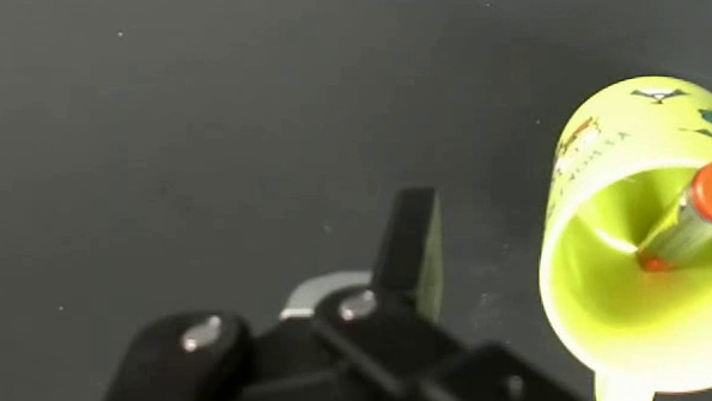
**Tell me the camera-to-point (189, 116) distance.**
41.1 cm

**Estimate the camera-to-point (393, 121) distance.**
38.8 cm

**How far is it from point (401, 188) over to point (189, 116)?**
10.0 cm

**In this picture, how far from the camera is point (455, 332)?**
42.6 cm

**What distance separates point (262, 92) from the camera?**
39.7 cm

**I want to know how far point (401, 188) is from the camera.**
40.0 cm

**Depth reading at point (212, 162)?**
41.8 cm

